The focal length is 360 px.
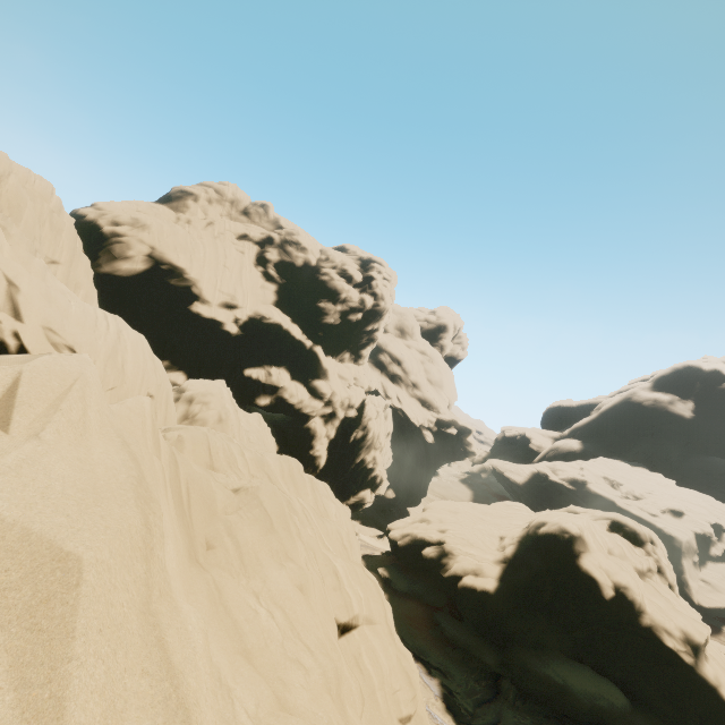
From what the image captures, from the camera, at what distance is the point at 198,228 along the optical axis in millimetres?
43094

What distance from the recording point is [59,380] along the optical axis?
275cm

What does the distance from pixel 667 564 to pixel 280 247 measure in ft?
171

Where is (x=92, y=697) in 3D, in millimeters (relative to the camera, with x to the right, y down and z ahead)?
(-947, 1173, 1271)

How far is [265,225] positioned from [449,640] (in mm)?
51295

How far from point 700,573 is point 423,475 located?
3852 cm

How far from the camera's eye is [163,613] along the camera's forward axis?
1.95m

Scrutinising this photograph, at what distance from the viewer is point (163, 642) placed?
1779 mm

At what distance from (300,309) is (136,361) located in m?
29.0

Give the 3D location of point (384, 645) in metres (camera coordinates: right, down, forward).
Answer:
(0.75, 9.64, 12.37)

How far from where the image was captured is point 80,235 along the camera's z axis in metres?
34.1

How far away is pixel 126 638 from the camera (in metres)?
1.59

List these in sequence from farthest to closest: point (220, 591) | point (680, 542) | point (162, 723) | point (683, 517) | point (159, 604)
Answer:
point (683, 517), point (680, 542), point (220, 591), point (159, 604), point (162, 723)

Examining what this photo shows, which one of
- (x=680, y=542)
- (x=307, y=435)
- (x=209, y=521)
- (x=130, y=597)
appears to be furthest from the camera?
(x=680, y=542)

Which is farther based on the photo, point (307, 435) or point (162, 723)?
point (307, 435)

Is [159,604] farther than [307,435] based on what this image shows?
No

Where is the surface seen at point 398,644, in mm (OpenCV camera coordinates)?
(1323, 10435, 13438)

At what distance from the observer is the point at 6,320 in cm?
1360

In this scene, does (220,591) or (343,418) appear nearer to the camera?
(220,591)

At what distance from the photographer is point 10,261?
1544cm

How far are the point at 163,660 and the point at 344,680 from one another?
785 cm

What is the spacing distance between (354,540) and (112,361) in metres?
17.3

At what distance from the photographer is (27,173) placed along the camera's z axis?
89.7ft
